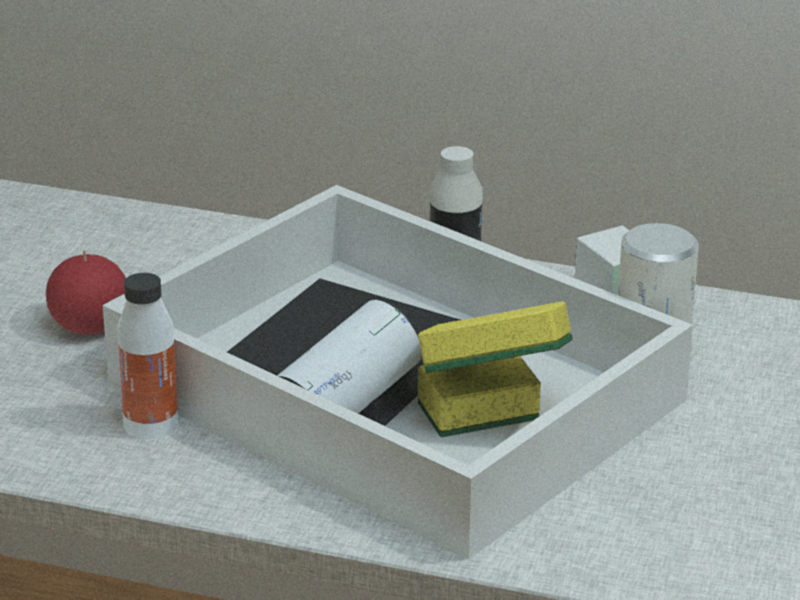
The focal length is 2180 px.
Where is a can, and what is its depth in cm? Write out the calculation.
Position in the image: (359, 357)
Opposite edges: (331, 332), (380, 393)
Apparent size = sqrt((380 - 331)**2 + (393 - 332)**2) = 78 px
Physical size ~ 6.5 cm
Depth = focal length * physical size / apparent size = 2180 * 6.5 / 78 = 181.7 cm
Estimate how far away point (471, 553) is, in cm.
167.2
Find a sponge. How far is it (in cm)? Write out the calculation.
Position in the image: (495, 337)
Opposite edges: (421, 351), (569, 323)
Apparent size = sqrt((569 - 421)**2 + (351 - 323)**2) = 151 px
Physical size ~ 12.5 cm
Depth = focal length * physical size / apparent size = 2180 * 12.5 / 151 = 180.5 cm
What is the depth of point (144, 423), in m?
1.807
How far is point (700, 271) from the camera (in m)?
2.415
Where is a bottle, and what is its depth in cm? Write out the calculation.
Position in the image: (147, 360)
Opposite edges: (141, 273), (152, 438)
Apparent size = sqrt((152 - 141)**2 + (438 - 273)**2) = 165 px
Physical size ~ 14.3 cm
Depth = focal length * physical size / apparent size = 2180 * 14.3 / 165 = 188.9 cm
